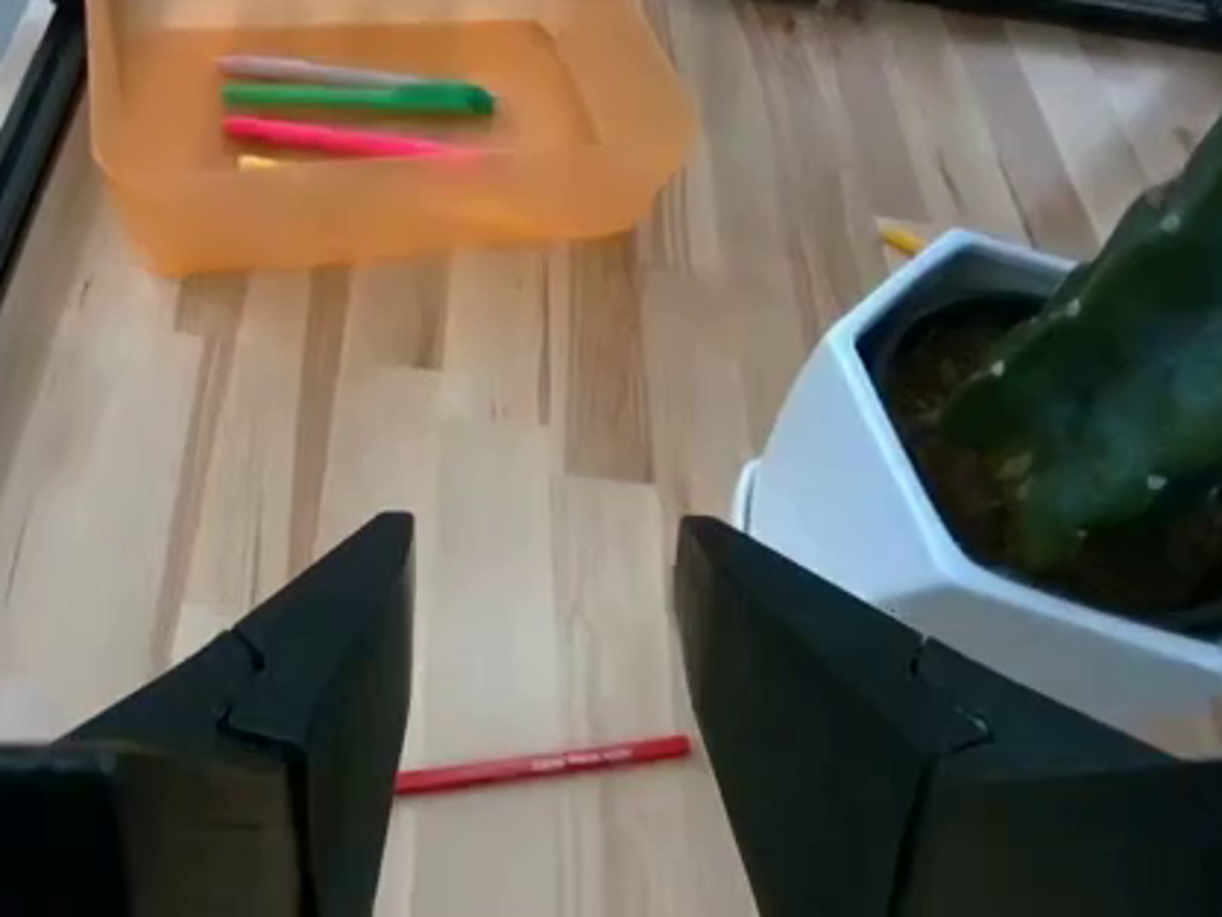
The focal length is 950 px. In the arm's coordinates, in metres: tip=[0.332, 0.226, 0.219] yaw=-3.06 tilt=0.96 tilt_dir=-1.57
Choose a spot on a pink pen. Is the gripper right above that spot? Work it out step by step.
Pink pen: pixel (297, 136)
Going straight down, the gripper lands at: (426, 874)
Gap right in the image ≈ -0.073 m
Gap up in the image ≈ 0.318 m
Image right, in the arm's axes = (cos(yaw), sin(yaw)) = (cos(-3.06), sin(-3.06)) = (-0.997, -0.082)
Image up, in the arm's axes = (-sin(yaw), cos(yaw)) = (0.082, -0.997)
Move = gap right × image right + gap up × image up = -0.073 × (-0.997, -0.082) + 0.318 × (0.082, -0.997) = (0.099, -0.311) m
New position = tip + move = (0.332, 0.226) + (0.099, -0.311) = (0.431, -0.085) m
Length of the move = √(0.099² + (-0.311)²) = 0.326 m
Lined up (within 0.02 m)? 0.326 ≥ 0.02, so no
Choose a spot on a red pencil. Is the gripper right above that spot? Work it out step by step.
Red pencil: pixel (549, 766)
Going straight down, the gripper lands at: (426, 874)
Gap right in the image ≈ 0.041 m
Gap up in the image ≈ 0.034 m
Image right, in the arm's axes = (cos(yaw), sin(yaw)) = (cos(-3.06), sin(-3.06)) = (-0.997, -0.082)
Image up, in the arm's axes = (-sin(yaw), cos(yaw)) = (0.082, -0.997)
Move = gap right × image right + gap up × image up = 0.041 × (-0.997, -0.082) + 0.034 × (0.082, -0.997) = (-0.038, -0.037) m
New position = tip + move = (0.332, 0.226) + (-0.038, -0.037) = (0.294, 0.189) m
Length of the move = √((-0.038)² + (-0.037)²) = 0.053 m
Lined up (within 0.02 m)? 0.053 ≥ 0.02, so no
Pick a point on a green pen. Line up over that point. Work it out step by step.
Green pen: pixel (426, 98)
Going straight down, the gripper lands at: (426, 874)
Gap right in the image ≈ -0.011 m
Gap up in the image ≈ 0.353 m
Image right, in the arm's axes = (cos(yaw), sin(yaw)) = (cos(-3.06), sin(-3.06)) = (-0.997, -0.082)
Image up, in the arm's axes = (-sin(yaw), cos(yaw)) = (0.082, -0.997)
Move = gap right × image right + gap up × image up = -0.011 × (-0.997, -0.082) + 0.353 × (0.082, -0.997) = (0.040, -0.351) m
New position = tip + move = (0.332, 0.226) + (0.040, -0.351) = (0.372, -0.125) m
Length of the move = √(0.040² + (-0.351)²) = 0.353 m
Already lined up (within 0.02 m)? 0.353 ≥ 0.02, so no
